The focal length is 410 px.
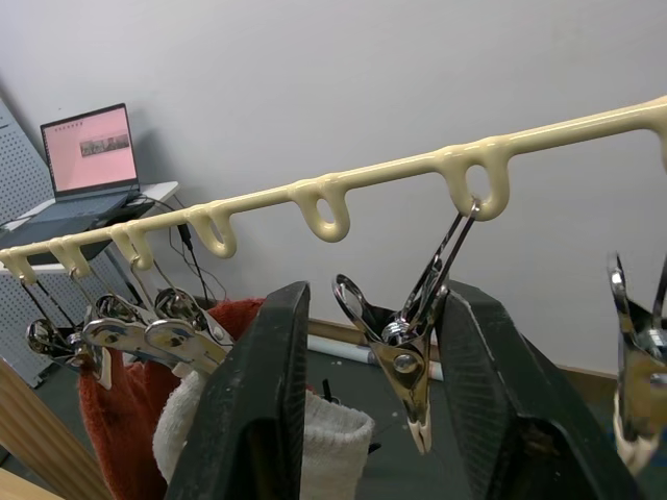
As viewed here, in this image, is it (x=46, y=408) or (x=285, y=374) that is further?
(x=46, y=408)

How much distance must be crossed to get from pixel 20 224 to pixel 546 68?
130.2cm

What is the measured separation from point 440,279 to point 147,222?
104mm

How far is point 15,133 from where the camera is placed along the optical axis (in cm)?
133.1

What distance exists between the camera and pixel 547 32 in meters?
0.651

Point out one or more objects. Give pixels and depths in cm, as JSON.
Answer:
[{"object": "empty clip", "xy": [401, 349], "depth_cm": 9.8}]

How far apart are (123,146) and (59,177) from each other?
0.266 metres

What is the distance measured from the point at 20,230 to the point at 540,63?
1255 millimetres

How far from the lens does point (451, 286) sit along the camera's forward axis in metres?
0.092

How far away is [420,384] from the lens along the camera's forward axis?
0.103m

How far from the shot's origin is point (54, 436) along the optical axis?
1.425 ft

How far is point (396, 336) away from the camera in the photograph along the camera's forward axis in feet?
0.325

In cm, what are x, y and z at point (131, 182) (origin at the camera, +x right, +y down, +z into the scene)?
(-53.7, -17.3, 107.3)

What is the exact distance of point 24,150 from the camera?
135.4 cm

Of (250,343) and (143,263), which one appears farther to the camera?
(143,263)

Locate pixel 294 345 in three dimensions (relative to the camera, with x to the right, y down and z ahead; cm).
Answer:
(-0.7, 1.8, 7.4)

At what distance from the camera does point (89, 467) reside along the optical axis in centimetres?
45.8

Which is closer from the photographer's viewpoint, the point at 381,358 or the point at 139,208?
the point at 381,358
